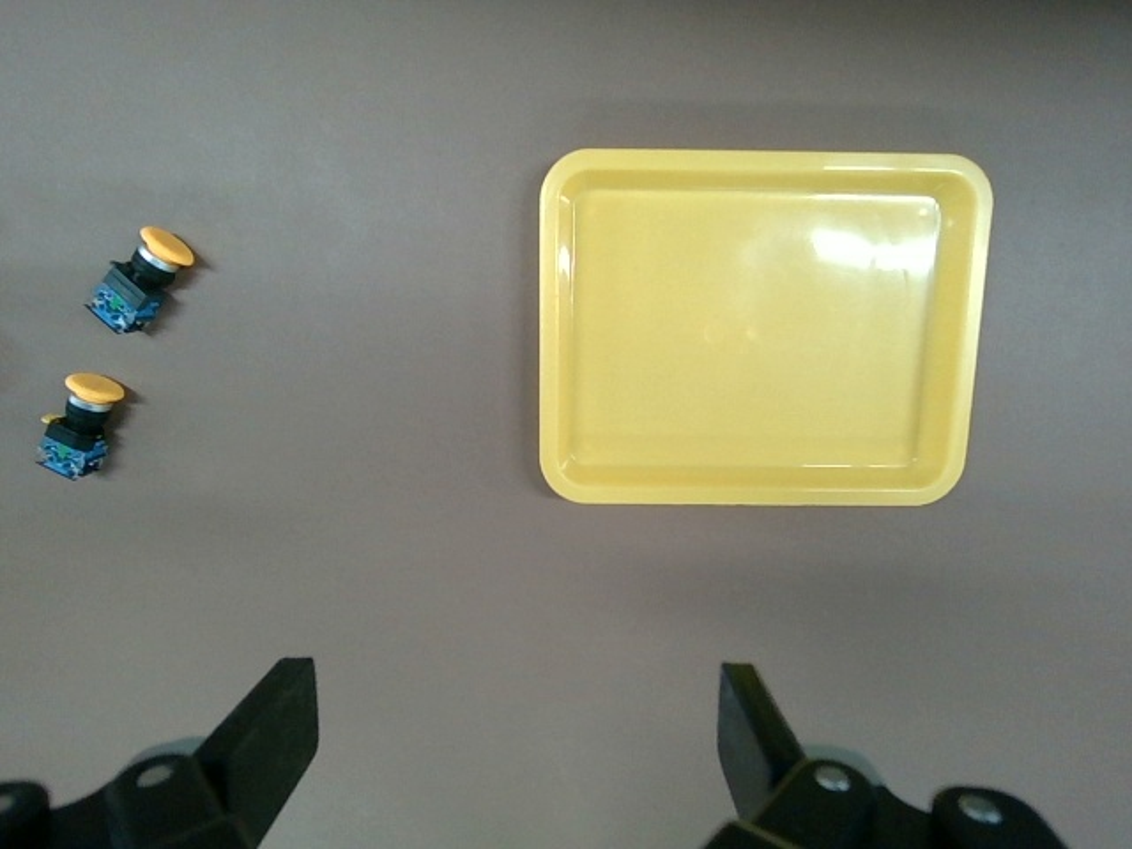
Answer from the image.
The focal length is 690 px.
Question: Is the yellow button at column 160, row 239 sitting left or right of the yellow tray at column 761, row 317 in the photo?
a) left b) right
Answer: a

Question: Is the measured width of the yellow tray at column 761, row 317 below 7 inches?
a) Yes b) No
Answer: b

